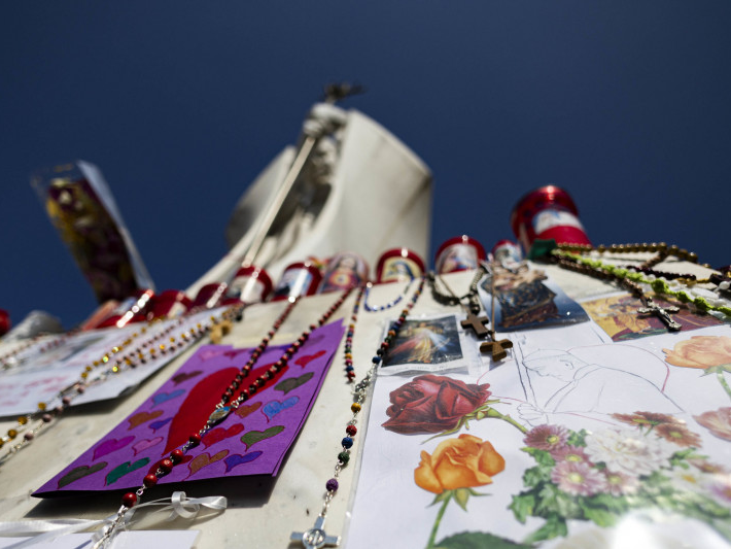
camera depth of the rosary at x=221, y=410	34.6 centimeters
